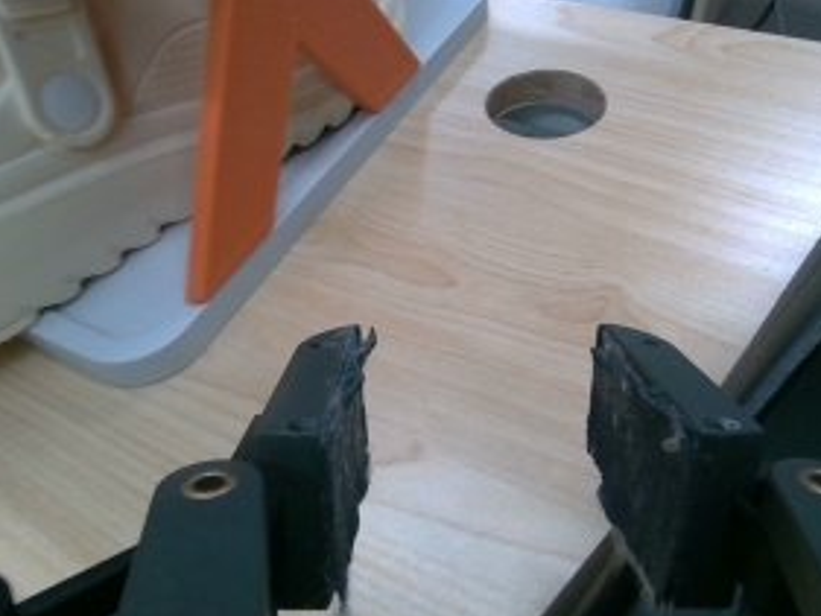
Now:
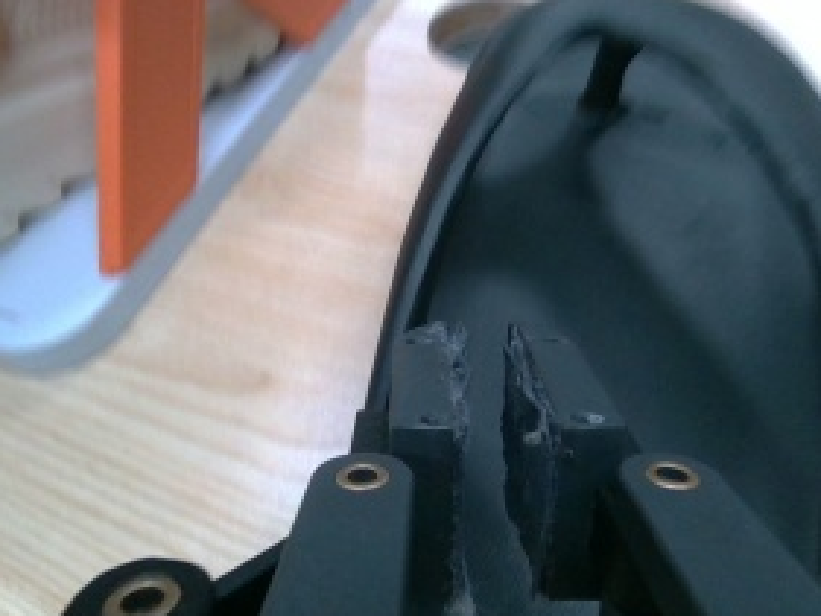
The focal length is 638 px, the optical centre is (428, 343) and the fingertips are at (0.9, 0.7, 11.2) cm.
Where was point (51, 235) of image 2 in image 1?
[146, 269]
